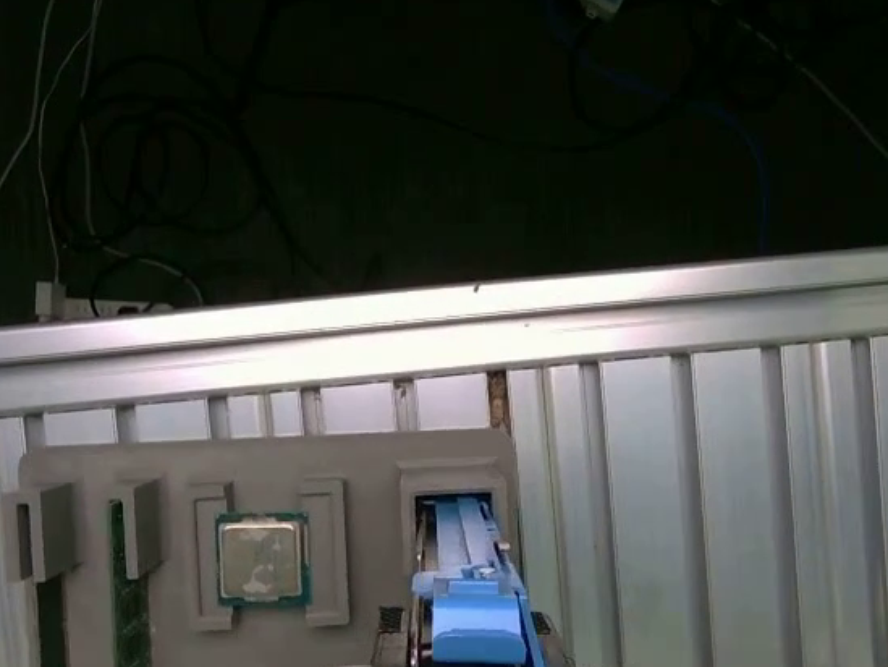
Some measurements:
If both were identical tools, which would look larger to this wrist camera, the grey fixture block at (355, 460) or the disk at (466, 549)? the disk
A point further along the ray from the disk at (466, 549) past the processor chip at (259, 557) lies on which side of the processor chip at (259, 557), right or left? left
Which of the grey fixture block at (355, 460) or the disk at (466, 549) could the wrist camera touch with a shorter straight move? the disk
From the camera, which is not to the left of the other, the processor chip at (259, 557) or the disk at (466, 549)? the disk
